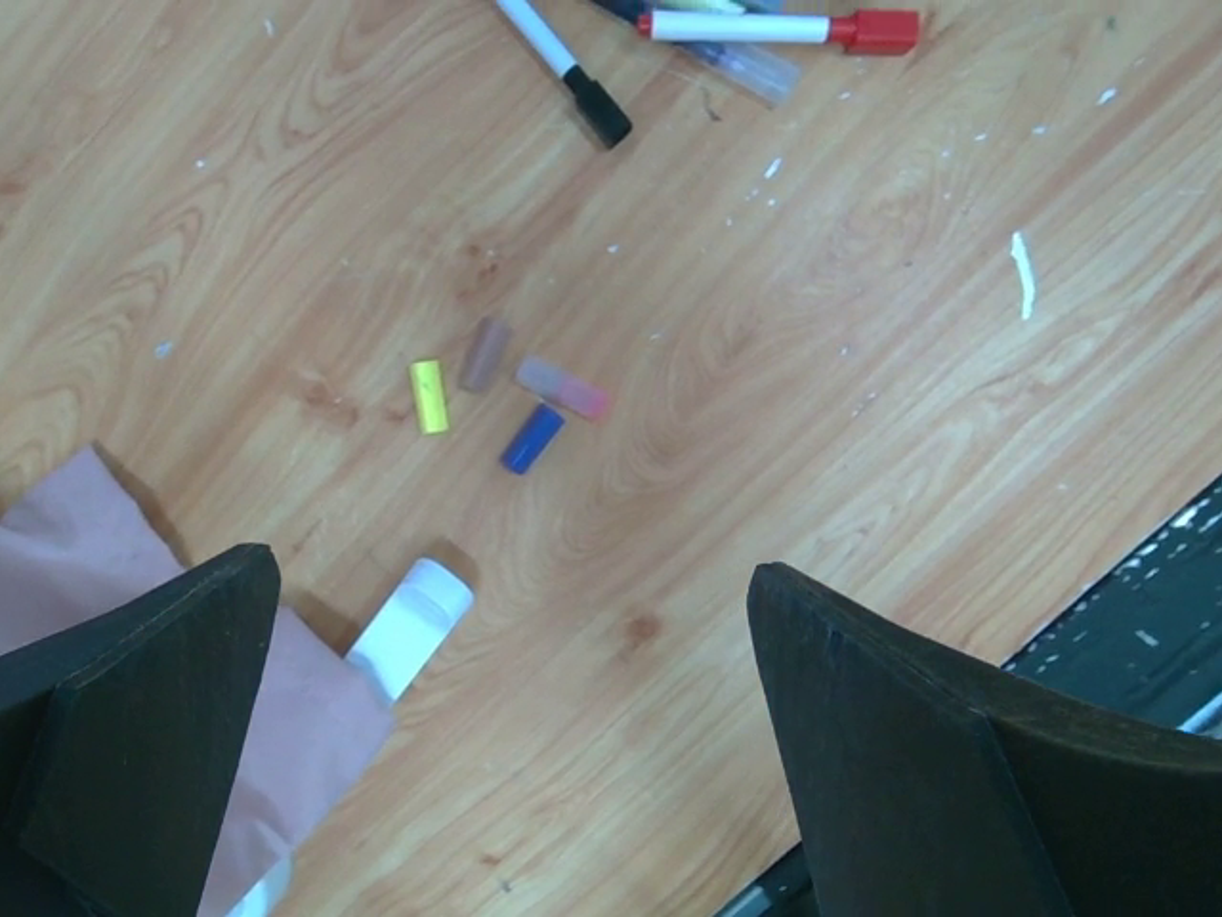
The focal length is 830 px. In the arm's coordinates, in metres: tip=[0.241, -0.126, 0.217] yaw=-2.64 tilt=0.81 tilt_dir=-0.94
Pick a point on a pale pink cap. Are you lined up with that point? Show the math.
Pale pink cap: at (566, 384)
Going straight down, the gripper lands at: (579, 476)
Gap right in the picture ~ -0.006 m
Gap up in the picture ~ 0.039 m
Picture right, in the arm's axes = (cos(yaw), sin(yaw)) = (cos(-2.64), sin(-2.64)) = (-0.877, -0.481)
Picture up, in the arm's axes = (-sin(yaw), cos(yaw)) = (0.481, -0.877)
Move = gap right * picture right + gap up * picture up = -0.006 * (-0.877, -0.481) + 0.039 * (0.481, -0.877) = (0.024, -0.031) m
New position = tip + move = (0.241, -0.126) + (0.024, -0.031) = (0.265, -0.157) m
Distance to move = sqrt(0.024**2 + (-0.031)**2) = 0.039 m
Lined up (within 0.02 m)? 0.039 >= 0.02, so no
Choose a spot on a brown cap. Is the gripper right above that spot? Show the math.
Brown cap: at (484, 354)
Going straight down, the gripper lands at: (579, 476)
Gap right in the picture ~ -0.041 m
Gap up in the picture ~ 0.051 m
Picture right, in the arm's axes = (cos(yaw), sin(yaw)) = (cos(-2.64), sin(-2.64)) = (-0.877, -0.481)
Picture up, in the arm's axes = (-sin(yaw), cos(yaw)) = (0.481, -0.877)
Move = gap right * picture right + gap up * picture up = -0.041 * (-0.877, -0.481) + 0.051 * (0.481, -0.877) = (0.060, -0.025) m
New position = tip + move = (0.241, -0.126) + (0.060, -0.025) = (0.301, -0.151) m
Distance to move = sqrt(0.060**2 + (-0.025)**2) = 0.065 m
Lined up (within 0.02 m)? 0.065 >= 0.02, so no
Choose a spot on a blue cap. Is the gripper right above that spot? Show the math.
Blue cap: at (531, 438)
Going straight down, the gripper lands at: (579, 476)
Gap right in the picture ~ -0.020 m
Gap up in the picture ~ 0.016 m
Picture right, in the arm's axes = (cos(yaw), sin(yaw)) = (cos(-2.64), sin(-2.64)) = (-0.877, -0.481)
Picture up, in the arm's axes = (-sin(yaw), cos(yaw)) = (0.481, -0.877)
Move = gap right * picture right + gap up * picture up = -0.020 * (-0.877, -0.481) + 0.016 * (0.481, -0.877) = (0.025, -0.004) m
New position = tip + move = (0.241, -0.126) + (0.025, -0.004) = (0.266, -0.130) m
Distance to move = sqrt(0.025**2 + (-0.004)**2) = 0.025 m
Lined up (within 0.02 m)? 0.025 >= 0.02, so no
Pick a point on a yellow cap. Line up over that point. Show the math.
Yellow cap: at (426, 396)
Going straight down, the gripper lands at: (579, 476)
Gap right in the picture ~ -0.064 m
Gap up in the picture ~ 0.033 m
Picture right, in the arm's axes = (cos(yaw), sin(yaw)) = (cos(-2.64), sin(-2.64)) = (-0.877, -0.481)
Picture up, in the arm's axes = (-sin(yaw), cos(yaw)) = (0.481, -0.877)
Move = gap right * picture right + gap up * picture up = -0.064 * (-0.877, -0.481) + 0.033 * (0.481, -0.877) = (0.072, 0.002) m
New position = tip + move = (0.241, -0.126) + (0.072, 0.002) = (0.313, -0.124) m
Distance to move = sqrt(0.072**2 + 0.002**2) = 0.072 m
Lined up before moving (within 0.02 m)? 0.072 >= 0.02, so no
